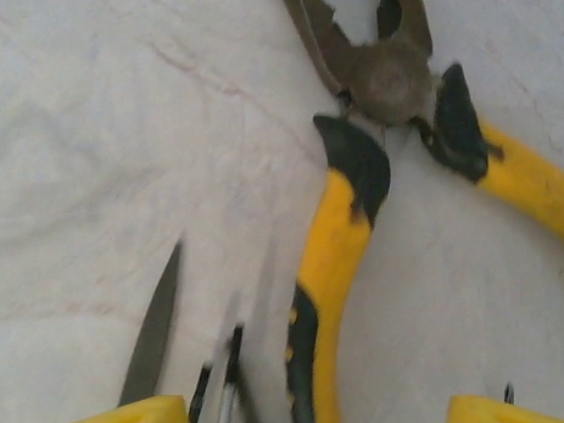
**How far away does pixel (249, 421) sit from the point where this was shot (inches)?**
Approximately 4.7 in

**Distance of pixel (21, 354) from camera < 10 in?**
Yes

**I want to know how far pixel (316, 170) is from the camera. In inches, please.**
Approximately 4.7 in

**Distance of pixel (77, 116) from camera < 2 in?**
No

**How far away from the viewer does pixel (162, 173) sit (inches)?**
Approximately 4.6 in

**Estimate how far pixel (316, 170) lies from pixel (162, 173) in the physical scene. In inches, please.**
Approximately 1.5 in

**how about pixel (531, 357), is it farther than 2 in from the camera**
Yes

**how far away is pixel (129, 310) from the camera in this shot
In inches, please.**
Approximately 4.7 in

